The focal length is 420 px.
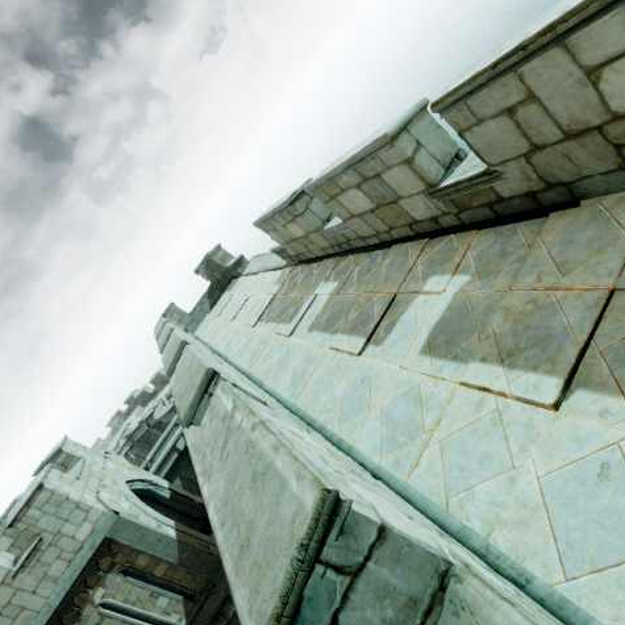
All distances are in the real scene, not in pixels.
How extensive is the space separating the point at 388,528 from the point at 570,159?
299 centimetres

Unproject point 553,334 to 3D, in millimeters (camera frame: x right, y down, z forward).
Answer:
(1675, 153, 2833)

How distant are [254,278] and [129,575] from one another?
9275 mm

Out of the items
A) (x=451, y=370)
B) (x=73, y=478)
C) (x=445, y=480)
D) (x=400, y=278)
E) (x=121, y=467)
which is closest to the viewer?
(x=445, y=480)

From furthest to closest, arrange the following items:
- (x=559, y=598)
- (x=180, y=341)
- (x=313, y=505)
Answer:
(x=180, y=341) → (x=559, y=598) → (x=313, y=505)

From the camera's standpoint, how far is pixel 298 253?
30.7ft

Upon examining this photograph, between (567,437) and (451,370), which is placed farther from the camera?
(451,370)

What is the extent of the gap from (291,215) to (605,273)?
5.48 meters

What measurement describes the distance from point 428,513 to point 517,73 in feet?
9.92

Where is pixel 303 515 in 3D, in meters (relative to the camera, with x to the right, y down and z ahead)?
(-0.03, 0.76, 1.58)

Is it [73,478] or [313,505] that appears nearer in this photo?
[313,505]

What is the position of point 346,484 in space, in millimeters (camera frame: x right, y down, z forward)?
(161, 784, 1912)

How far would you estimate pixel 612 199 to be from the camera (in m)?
3.12

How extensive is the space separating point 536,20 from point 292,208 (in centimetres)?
478

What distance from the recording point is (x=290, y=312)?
26.6 ft

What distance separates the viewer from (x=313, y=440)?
3394 mm

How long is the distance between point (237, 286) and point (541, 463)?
13.4 metres

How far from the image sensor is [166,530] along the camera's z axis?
40.8ft

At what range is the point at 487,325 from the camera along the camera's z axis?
11.4 ft

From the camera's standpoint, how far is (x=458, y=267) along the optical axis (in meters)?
4.36

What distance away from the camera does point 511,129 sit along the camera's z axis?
125 inches

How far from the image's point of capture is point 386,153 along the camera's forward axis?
4395mm
